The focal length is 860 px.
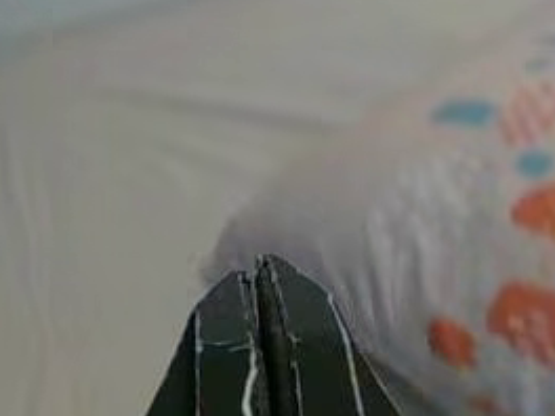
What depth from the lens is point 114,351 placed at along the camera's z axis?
570mm

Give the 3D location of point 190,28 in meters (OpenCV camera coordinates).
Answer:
(-0.092, -0.186, 0.882)

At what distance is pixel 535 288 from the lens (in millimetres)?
419

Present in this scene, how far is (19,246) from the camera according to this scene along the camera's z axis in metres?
0.664

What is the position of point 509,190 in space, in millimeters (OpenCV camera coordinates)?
(117, -10, 455)

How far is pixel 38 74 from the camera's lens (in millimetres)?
850

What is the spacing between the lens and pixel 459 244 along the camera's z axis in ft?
1.490

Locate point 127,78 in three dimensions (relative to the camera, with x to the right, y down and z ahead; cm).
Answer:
(-14.7, -12.5, 82.3)

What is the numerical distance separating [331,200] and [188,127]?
0.276 meters

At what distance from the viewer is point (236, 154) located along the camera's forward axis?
28.44 inches

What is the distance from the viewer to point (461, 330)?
0.436m

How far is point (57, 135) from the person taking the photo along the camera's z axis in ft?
2.523

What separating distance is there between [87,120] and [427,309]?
17.10 inches

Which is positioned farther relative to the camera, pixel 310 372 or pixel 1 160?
pixel 1 160

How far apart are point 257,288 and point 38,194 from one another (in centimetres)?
64.2

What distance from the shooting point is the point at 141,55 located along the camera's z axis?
85.3 cm

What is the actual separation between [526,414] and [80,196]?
41.6cm

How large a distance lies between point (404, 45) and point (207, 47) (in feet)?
0.628

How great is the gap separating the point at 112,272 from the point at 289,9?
0.378m
